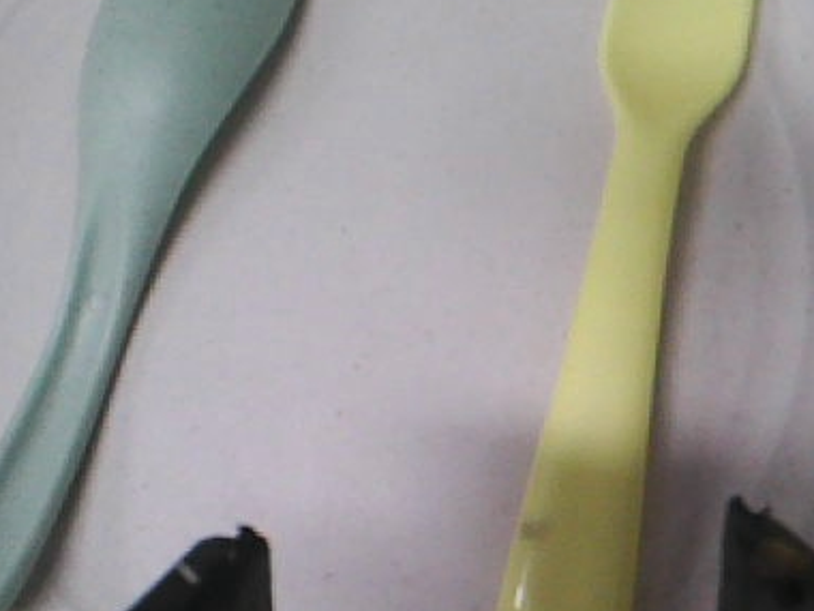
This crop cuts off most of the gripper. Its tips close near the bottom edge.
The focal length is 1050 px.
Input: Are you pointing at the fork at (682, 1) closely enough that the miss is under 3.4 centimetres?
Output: No.
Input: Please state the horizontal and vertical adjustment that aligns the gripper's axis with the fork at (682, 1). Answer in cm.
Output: Right: 3 centimetres and up: 6 centimetres.
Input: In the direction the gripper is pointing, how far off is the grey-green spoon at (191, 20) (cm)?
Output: 10 centimetres.
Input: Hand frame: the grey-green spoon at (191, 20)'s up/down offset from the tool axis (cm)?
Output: Up: 5 centimetres.
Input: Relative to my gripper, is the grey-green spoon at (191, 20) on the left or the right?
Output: Left.
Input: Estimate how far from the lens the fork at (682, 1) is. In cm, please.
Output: 19 centimetres.
